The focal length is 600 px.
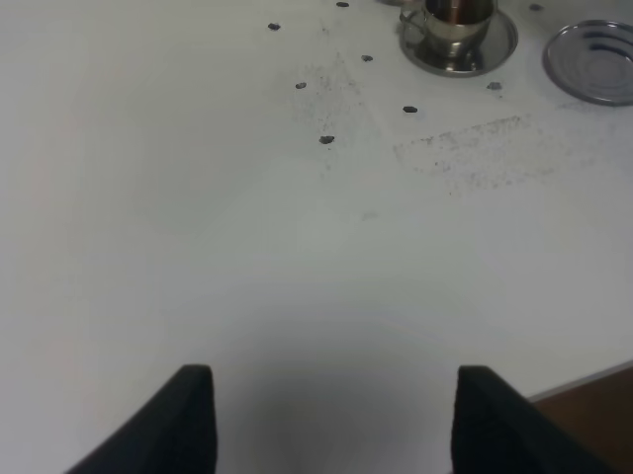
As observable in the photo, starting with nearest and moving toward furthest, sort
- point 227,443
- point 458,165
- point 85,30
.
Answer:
point 227,443
point 458,165
point 85,30

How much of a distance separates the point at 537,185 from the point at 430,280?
106mm

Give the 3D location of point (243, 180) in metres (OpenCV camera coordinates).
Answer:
(-0.051, -0.038, 0.428)

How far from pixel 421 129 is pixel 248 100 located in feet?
0.448

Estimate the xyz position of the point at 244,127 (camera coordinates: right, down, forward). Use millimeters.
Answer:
(-54, -80, 456)

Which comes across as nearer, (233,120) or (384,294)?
(384,294)

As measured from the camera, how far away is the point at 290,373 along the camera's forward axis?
0.348 m

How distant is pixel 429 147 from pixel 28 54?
35.1cm

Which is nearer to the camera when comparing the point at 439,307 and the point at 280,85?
the point at 439,307

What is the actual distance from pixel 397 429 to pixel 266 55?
12.47 inches

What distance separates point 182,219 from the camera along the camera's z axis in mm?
413

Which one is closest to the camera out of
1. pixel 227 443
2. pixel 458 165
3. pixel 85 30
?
pixel 227 443

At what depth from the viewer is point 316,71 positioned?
484mm

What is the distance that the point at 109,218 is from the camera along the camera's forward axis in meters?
0.417

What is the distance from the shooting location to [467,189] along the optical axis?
0.411m

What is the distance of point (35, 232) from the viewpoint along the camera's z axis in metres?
0.414

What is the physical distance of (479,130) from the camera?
439 millimetres

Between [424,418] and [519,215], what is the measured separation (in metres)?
0.151

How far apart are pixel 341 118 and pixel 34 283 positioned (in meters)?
0.242

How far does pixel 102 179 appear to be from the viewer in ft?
1.434

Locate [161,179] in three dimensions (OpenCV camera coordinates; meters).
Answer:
(-0.111, -0.039, 0.434)

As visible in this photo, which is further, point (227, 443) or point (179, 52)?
point (179, 52)

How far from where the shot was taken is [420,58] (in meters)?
0.480
